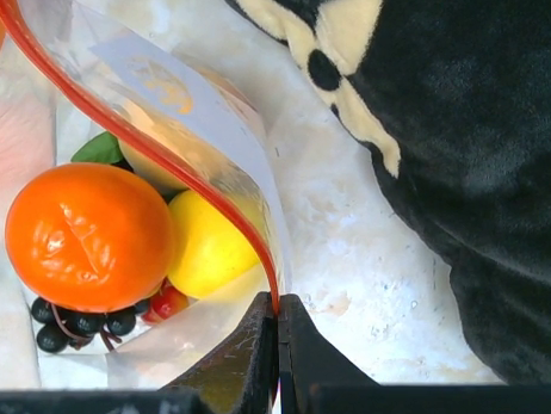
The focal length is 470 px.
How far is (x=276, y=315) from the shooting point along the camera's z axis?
0.119 meters

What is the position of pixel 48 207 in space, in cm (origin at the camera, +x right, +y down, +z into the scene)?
(-11.1, 0.0, 23.1)

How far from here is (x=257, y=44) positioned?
1.179 ft

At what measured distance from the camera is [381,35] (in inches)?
9.53

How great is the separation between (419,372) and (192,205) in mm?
223

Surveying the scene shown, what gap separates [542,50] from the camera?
19.6 cm

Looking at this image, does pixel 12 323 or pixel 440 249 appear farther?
pixel 12 323

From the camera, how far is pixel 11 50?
36.3 cm

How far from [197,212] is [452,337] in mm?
224

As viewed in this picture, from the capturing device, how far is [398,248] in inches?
14.04

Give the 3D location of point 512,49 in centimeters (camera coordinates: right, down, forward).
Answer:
(10.3, -6.8, 20.2)

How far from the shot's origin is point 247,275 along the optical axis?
0.920ft

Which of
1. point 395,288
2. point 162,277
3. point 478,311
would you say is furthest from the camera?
point 395,288

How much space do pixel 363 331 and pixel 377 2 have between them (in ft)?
0.767

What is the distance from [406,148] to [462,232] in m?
0.061

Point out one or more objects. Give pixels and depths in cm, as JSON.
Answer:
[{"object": "yellow round fruit", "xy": [210, 247], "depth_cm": 26.9}, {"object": "dark purple grapes", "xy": [82, 322], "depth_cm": 28.0}, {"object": "orange persimmon", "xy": [90, 235], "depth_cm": 23.0}]

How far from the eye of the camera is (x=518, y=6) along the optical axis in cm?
19.5

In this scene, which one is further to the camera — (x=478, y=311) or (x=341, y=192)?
(x=341, y=192)
